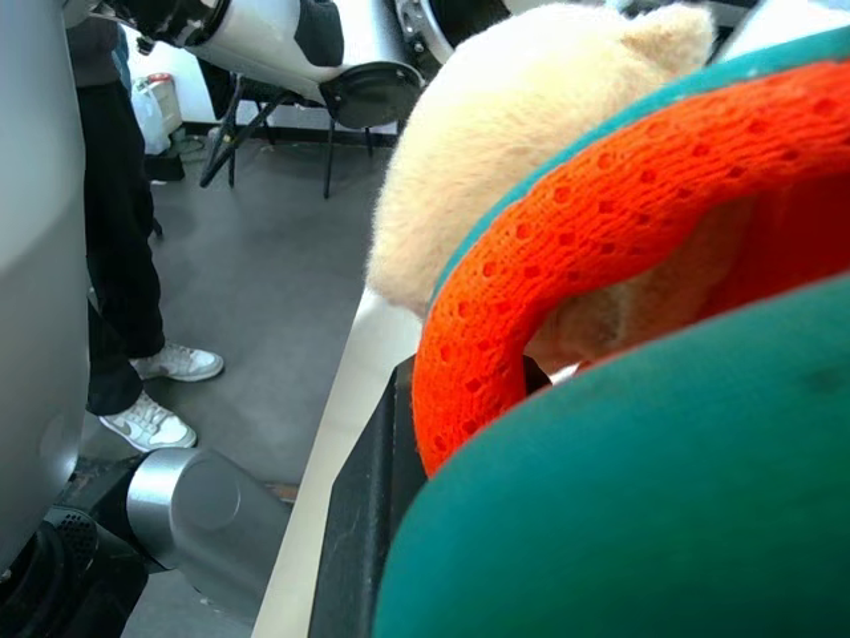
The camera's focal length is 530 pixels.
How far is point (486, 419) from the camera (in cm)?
6.2
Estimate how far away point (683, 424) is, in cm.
4.9
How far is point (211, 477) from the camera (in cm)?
40.2
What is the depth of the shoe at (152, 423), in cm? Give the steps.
Real span ≈ 9.4 cm
Endpoints: (134, 447), (163, 409)
Apparent span = √((163 - 134)² + (447 - 409)²) = 48 px
Distance = focal length · real span / apparent span = 530 · 9.4 / 48 = 103.8 cm
